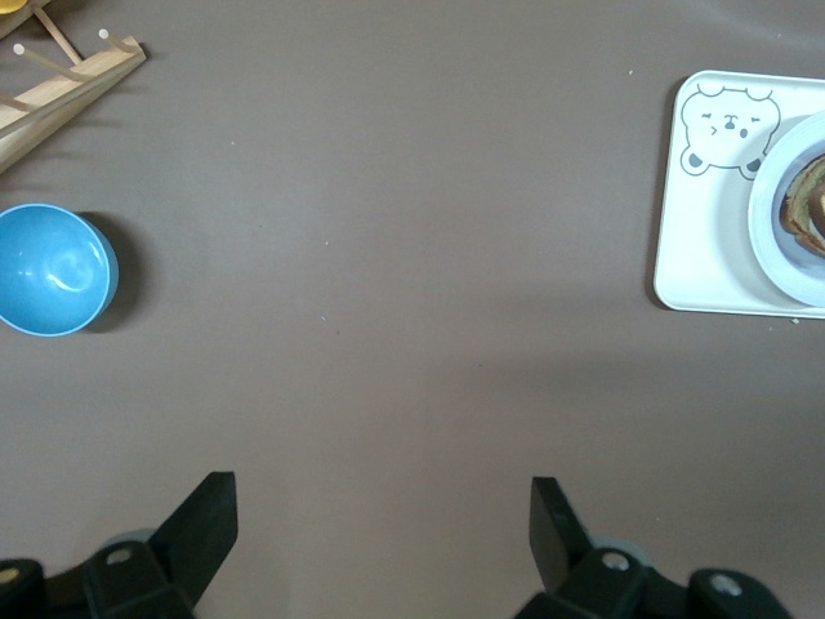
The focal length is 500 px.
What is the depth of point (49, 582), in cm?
10.4
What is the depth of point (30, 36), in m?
0.526
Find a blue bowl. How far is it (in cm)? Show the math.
Position in the image: (53, 270)
Opposite edges: (59, 206), (59, 335)
Size in pixels = 335 - 206 = 129 px
True size ≈ 13.4 cm
Distance from the camera = focal length * true size / size in pixels = 500 * 13.4 / 129 = 51.9 cm
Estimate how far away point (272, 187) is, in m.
0.553
